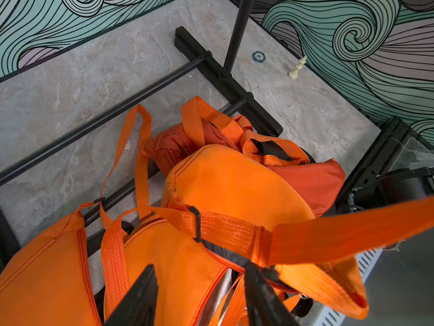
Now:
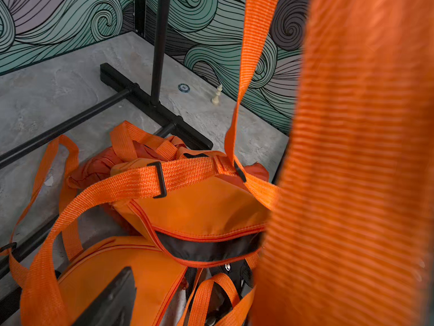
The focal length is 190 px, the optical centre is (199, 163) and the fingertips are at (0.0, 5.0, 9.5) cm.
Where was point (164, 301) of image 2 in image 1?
[214, 278]
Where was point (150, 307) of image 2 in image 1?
[203, 280]
